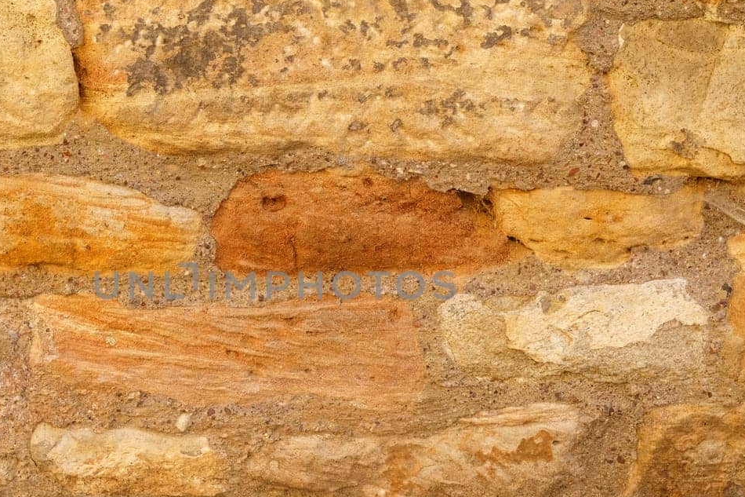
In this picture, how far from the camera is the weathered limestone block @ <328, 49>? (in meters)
1.65
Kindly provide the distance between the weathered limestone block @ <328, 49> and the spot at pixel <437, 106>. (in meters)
0.12
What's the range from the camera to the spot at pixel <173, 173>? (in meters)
1.71
